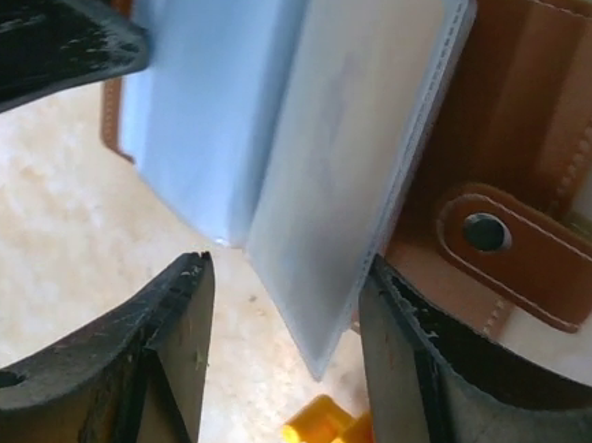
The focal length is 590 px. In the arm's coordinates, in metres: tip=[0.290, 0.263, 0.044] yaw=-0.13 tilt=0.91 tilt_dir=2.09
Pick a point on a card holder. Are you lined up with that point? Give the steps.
Card holder: pixel (555, 55)
Spot straight below the gripper: (300, 257)
Gap right in the image ≈ 0.056 m
Gap up in the image ≈ 0.052 m
Image right, in the arm's axes = (cos(yaw), sin(yaw)) = (cos(-0.13), sin(-0.13)) = (0.992, -0.130)
Image up, in the arm's axes = (-sin(yaw), cos(yaw)) = (0.130, 0.992)
Move = gap right · image right + gap up · image up = 0.056 · (0.992, -0.130) + 0.052 · (0.130, 0.992) = (0.062, 0.044) m
New position = tip + move = (0.290, 0.263) + (0.062, 0.044) = (0.352, 0.307) m
Distance to move = √(0.062² + 0.044²) = 0.076 m
Lined up (within 0.02 m)? 0.076 ≥ 0.02, so no
